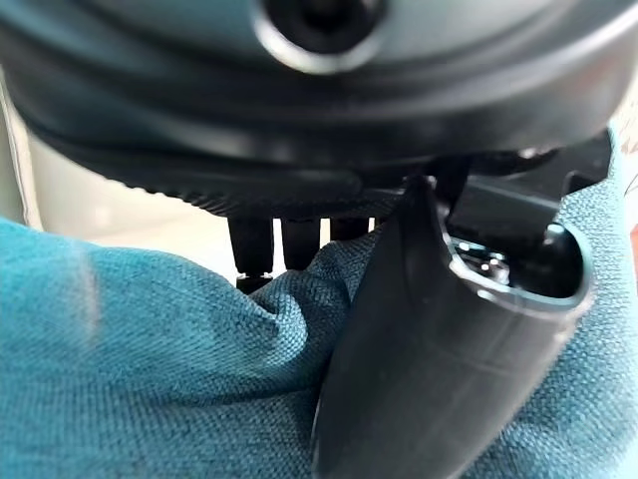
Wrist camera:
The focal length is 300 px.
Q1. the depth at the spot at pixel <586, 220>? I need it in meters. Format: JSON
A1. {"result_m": 0.089}

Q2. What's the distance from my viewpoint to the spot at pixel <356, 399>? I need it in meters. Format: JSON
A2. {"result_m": 0.078}

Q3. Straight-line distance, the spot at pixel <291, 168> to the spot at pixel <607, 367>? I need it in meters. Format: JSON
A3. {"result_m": 0.090}

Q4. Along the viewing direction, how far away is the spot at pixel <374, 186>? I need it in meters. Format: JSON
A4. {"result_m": 0.073}

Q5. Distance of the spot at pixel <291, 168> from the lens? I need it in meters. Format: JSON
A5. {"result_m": 0.065}

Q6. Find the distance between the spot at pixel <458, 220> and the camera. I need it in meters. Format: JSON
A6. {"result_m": 0.067}

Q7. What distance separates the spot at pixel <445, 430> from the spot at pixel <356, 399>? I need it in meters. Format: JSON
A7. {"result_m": 0.022}

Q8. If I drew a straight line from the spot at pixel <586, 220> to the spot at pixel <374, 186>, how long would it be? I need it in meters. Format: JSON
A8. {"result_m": 0.067}

